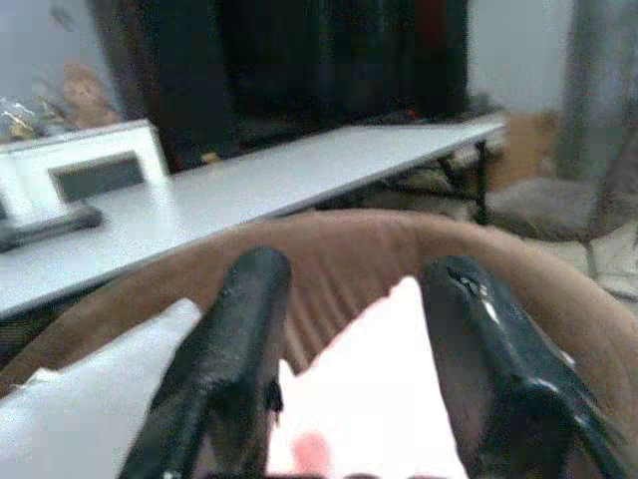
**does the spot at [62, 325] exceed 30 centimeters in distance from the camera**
yep

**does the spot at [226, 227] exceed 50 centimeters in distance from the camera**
yep

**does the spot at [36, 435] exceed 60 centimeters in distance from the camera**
nope

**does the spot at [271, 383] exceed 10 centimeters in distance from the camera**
nope

